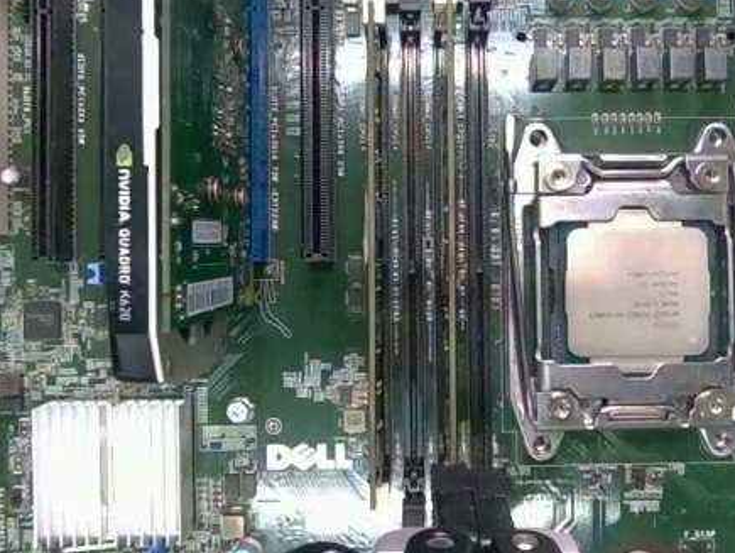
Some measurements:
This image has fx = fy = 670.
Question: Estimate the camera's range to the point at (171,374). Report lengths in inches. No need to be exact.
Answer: ~6in

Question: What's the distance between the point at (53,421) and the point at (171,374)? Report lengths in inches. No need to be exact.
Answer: ~3in

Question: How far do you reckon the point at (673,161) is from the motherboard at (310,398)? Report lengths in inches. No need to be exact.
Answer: ~5in

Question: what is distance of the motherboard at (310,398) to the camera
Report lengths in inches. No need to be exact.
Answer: ~8in

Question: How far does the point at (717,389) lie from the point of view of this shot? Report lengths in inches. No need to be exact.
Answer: ~8in

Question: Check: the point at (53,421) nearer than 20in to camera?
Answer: yes

